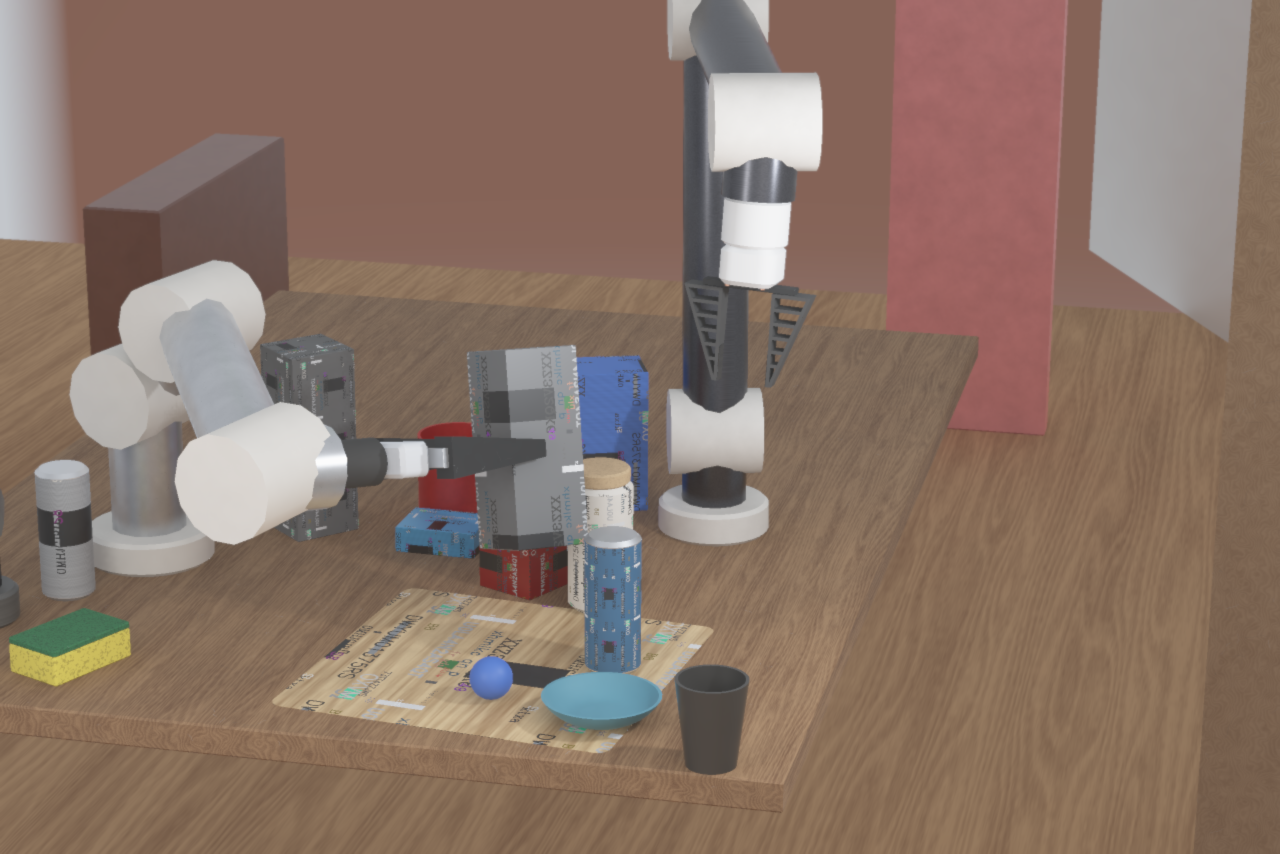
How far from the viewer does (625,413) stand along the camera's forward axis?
3138mm

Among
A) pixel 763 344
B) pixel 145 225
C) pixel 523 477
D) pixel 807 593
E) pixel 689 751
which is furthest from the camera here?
pixel 145 225

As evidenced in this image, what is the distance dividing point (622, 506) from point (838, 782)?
5.824ft

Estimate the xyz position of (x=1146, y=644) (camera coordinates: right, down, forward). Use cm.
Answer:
(88.4, 38.0, 507.4)

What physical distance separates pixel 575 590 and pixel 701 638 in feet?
0.465

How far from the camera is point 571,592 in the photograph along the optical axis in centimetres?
288.0

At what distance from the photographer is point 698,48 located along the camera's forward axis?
2.874 metres

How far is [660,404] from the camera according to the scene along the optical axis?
354.7 centimetres

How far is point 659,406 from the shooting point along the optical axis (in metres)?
3.539

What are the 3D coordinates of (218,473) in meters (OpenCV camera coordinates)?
(-0.369, 0.041, 2.546)

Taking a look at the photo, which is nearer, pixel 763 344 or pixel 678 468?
pixel 678 468

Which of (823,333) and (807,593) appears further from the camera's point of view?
(823,333)

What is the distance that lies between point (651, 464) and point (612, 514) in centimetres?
49.0

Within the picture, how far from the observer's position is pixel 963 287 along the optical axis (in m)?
6.140

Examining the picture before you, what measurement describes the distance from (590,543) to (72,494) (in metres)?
0.547

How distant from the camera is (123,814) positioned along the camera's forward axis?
4.403 metres

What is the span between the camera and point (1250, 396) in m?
3.782

